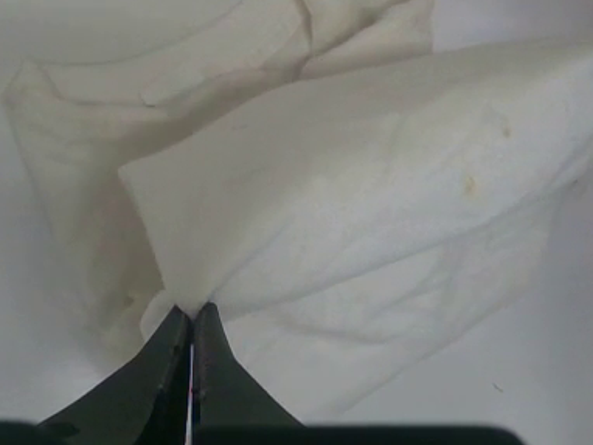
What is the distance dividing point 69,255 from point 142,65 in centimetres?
9.0

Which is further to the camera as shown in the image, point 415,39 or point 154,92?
point 415,39

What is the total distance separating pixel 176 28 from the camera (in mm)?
274

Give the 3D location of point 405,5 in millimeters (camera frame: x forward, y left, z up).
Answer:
(355, -60, 121)

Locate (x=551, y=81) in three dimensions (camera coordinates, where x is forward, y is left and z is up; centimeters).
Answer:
(21.0, -8.2, 4.6)

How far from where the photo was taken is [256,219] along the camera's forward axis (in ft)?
0.536

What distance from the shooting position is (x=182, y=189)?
6.96 inches

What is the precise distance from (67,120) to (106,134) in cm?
1.8

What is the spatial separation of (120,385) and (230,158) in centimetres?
10.4

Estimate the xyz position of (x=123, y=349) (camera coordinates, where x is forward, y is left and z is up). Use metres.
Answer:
(0.276, 0.081, -0.059)

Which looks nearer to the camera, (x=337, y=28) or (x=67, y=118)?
(x=67, y=118)

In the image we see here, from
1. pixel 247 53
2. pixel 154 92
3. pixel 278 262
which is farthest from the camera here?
pixel 247 53

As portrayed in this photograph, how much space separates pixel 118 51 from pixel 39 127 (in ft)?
0.158

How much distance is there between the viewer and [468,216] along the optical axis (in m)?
0.205

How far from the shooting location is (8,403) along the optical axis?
24.9 cm

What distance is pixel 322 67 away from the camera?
322 millimetres

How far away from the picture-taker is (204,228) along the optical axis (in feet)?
0.538

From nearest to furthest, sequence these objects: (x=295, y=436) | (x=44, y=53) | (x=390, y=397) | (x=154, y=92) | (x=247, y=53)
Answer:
(x=295, y=436), (x=44, y=53), (x=154, y=92), (x=247, y=53), (x=390, y=397)

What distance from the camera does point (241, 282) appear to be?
0.519 feet

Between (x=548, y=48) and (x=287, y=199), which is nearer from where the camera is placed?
(x=287, y=199)

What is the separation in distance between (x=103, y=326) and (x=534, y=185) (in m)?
0.186

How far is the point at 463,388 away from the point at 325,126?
320 millimetres

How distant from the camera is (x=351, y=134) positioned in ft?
0.618
